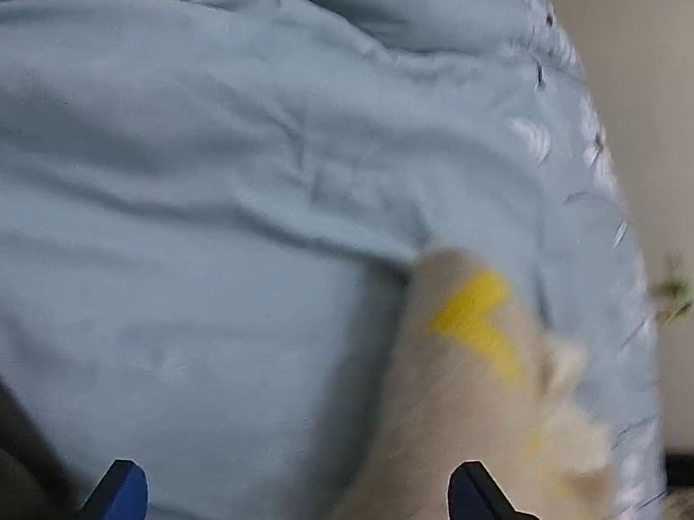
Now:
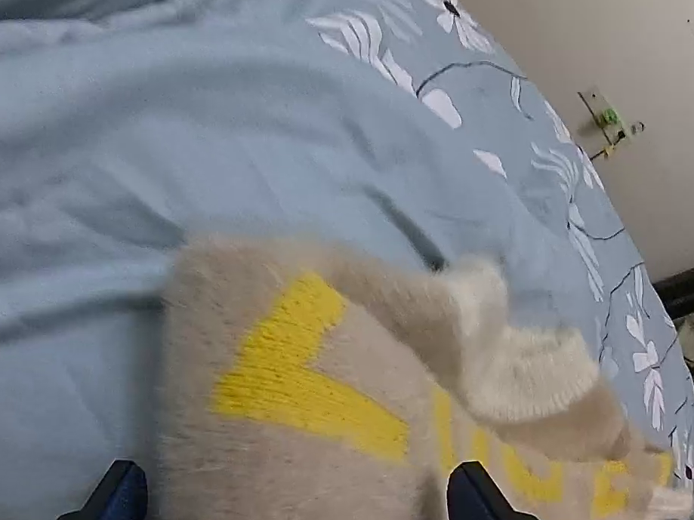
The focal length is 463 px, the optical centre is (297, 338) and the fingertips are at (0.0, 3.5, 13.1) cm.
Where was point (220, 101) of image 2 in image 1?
[481, 171]
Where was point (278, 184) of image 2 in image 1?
[492, 237]
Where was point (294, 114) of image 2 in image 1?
[515, 202]
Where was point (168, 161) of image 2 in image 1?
[442, 191]
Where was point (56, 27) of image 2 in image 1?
[365, 39]
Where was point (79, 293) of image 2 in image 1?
[358, 243]
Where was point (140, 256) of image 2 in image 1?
[402, 240]
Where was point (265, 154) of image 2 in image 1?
[492, 218]
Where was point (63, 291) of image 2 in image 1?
[348, 236]
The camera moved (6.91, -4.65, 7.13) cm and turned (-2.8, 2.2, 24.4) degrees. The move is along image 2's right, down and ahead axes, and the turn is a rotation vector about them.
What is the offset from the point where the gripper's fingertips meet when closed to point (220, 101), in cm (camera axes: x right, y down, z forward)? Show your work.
Match in image 1: (481, 171)
Lens distortion: too large to triangulate
Estimated depth ≈ 14.6 cm
Right of the camera ≈ -2.7 cm
Down from the camera ≈ -8.4 cm
Offset = (right, down, depth) - fingertips = (-2.7, -8.4, 14.6) - (0.0, 3.5, 13.1) = (-2.7, -11.9, 1.5) cm
Is that point where the fingertips would close? no
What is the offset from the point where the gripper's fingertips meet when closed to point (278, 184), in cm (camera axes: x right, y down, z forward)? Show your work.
Match in image 1: (492, 237)
Lens distortion: too large to triangulate
Estimated depth ≈ 15.5 cm
Right of the camera ≈ -0.7 cm
Down from the camera ≈ -5.4 cm
Offset = (right, down, depth) - fingertips = (-0.7, -5.4, 15.5) - (0.0, 3.5, 13.1) = (-0.7, -8.9, 2.4) cm
Is that point where the fingertips would close? no
